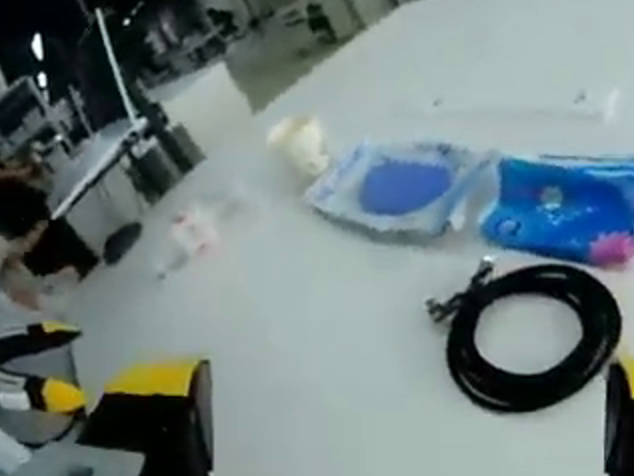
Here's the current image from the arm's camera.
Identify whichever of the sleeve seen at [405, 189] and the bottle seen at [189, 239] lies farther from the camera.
The bottle
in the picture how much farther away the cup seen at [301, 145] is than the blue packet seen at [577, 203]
20.2 centimetres
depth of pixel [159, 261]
62.4 centimetres
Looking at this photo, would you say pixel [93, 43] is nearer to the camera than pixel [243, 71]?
Yes
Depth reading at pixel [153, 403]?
8.5 centimetres
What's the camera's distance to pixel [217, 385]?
36.5 centimetres
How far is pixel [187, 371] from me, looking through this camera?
10.0 centimetres
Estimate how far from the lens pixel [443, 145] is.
43.6 centimetres
